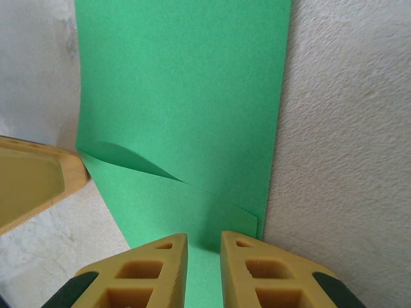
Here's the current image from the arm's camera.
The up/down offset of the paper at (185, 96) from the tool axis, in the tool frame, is 50 mm up.
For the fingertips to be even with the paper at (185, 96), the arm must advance 19 mm.
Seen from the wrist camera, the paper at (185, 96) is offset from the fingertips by 7 mm to the left.
